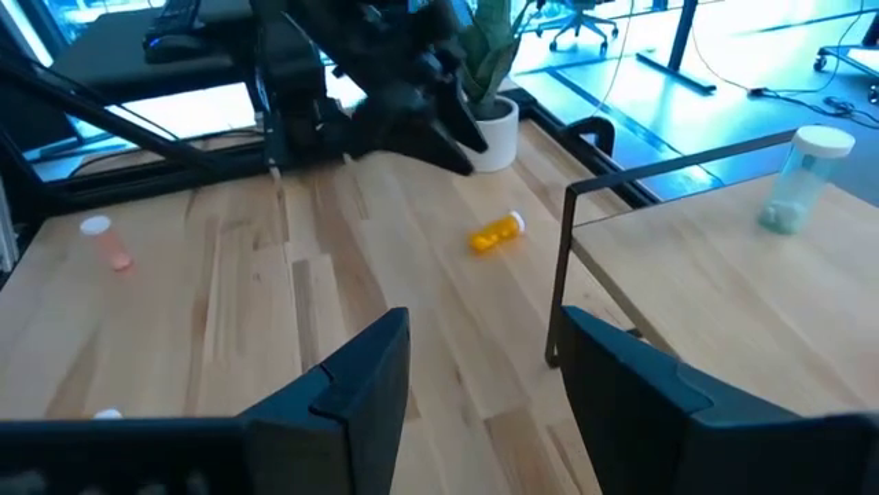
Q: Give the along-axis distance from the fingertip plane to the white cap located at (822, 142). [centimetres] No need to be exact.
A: 15 cm
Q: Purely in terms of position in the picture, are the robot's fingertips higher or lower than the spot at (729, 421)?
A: higher
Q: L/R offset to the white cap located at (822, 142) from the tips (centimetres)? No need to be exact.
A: right: 19 cm
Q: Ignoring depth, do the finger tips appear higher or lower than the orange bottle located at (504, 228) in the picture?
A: lower
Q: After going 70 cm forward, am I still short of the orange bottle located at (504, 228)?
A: no
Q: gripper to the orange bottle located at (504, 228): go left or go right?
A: right
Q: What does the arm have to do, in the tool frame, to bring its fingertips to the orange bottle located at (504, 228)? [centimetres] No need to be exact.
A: right: 5 cm, then down: 10 cm, then forward: 39 cm
